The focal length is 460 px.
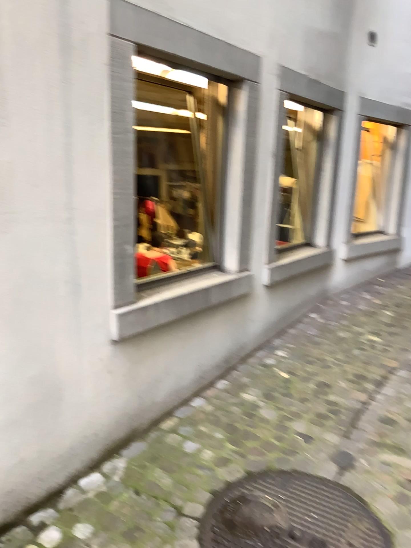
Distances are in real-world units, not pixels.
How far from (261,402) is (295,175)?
161 centimetres

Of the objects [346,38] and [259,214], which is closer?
[259,214]

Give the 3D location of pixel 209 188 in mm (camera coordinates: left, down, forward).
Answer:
(-35, -538, 3094)

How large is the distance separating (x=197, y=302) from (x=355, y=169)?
7.63 ft

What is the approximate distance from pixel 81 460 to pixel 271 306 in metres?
1.67

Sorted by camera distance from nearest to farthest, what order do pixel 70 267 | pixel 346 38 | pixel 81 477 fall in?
pixel 70 267
pixel 81 477
pixel 346 38

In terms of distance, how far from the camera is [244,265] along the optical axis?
292 cm

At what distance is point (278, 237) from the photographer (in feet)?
10.5

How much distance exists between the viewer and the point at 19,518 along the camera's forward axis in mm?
1813

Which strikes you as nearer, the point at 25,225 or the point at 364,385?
the point at 25,225

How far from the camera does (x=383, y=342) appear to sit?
135 inches

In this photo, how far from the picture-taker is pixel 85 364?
1963 millimetres

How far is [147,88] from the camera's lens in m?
2.55

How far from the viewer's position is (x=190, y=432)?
2398 millimetres

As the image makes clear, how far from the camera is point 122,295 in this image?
207 centimetres

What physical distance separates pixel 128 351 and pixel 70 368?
328 millimetres

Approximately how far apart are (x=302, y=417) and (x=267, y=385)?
363 mm

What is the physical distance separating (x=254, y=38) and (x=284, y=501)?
7.77 feet

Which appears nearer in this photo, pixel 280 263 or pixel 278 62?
pixel 278 62

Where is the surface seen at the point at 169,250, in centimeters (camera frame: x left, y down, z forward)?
(35, -17, 446)

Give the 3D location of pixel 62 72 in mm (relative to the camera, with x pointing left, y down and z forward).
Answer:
(521, -713, 1670)

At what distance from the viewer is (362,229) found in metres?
4.30

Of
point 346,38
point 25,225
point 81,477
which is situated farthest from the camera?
point 346,38
